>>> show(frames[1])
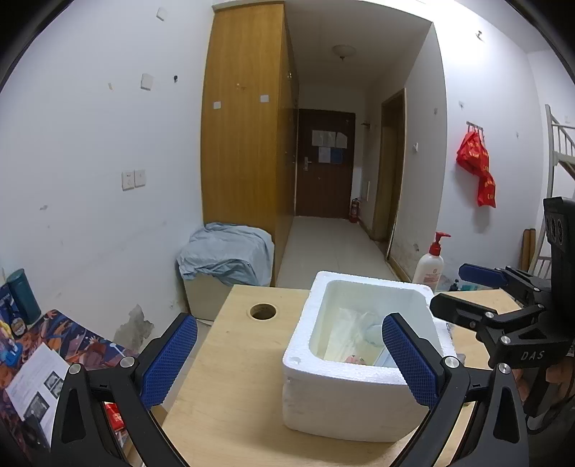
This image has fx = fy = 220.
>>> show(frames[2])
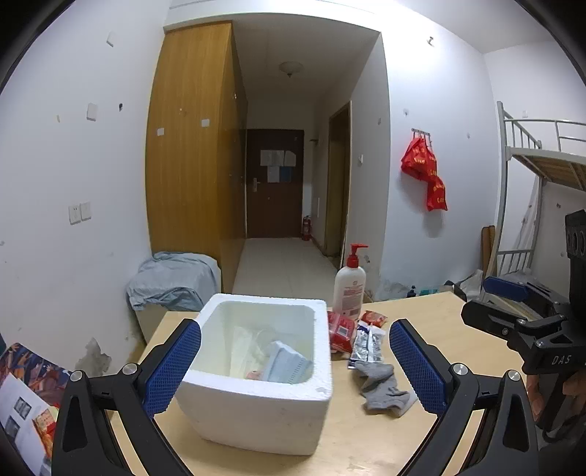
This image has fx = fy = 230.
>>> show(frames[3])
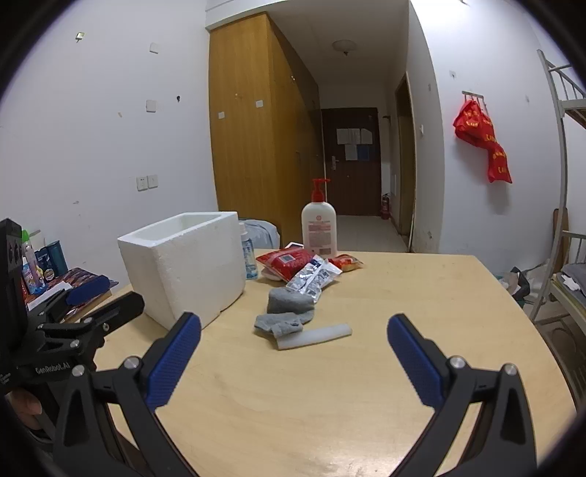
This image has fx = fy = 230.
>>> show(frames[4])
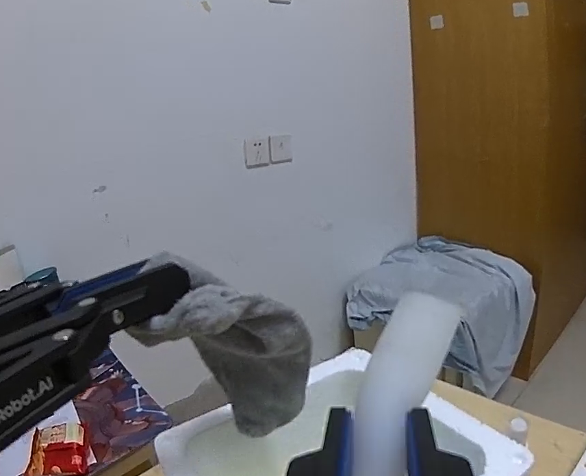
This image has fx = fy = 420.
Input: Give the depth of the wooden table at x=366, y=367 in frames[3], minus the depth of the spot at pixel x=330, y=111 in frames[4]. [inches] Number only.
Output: -45.4
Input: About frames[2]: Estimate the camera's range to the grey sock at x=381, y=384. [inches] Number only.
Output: 13.0
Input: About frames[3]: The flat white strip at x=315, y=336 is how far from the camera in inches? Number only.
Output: 11.7
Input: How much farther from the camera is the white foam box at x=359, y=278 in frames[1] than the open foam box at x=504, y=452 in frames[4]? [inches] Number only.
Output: 4.6
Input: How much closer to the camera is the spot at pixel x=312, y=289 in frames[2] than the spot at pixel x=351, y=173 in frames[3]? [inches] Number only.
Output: 58.4
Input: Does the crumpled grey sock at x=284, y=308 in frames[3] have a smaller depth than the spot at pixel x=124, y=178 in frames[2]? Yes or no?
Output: yes
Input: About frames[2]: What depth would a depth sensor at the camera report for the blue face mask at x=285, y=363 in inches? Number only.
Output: 9.7
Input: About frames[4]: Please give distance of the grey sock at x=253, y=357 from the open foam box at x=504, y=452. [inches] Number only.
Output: 5.8
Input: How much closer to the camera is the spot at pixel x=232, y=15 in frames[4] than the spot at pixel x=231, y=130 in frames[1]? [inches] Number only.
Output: 12.0
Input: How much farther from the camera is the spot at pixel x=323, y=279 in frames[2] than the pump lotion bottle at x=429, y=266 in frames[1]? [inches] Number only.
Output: 84.8
